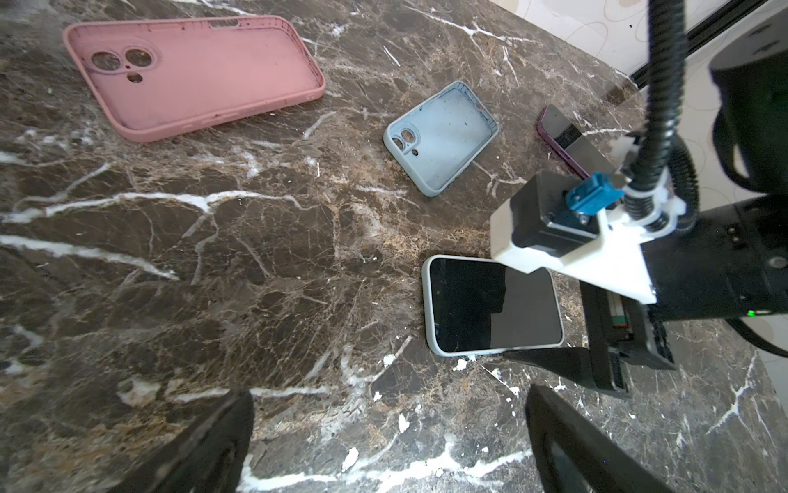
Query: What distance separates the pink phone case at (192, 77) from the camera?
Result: roughly 195 mm
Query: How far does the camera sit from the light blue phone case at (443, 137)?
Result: roughly 289 mm
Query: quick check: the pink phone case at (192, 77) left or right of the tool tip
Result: left
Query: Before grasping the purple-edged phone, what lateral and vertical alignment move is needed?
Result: 245 mm right; 44 mm up
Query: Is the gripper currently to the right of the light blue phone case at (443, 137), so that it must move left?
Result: no
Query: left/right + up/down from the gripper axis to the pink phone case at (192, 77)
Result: 138 mm left; 100 mm up
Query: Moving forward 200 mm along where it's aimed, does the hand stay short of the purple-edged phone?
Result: yes
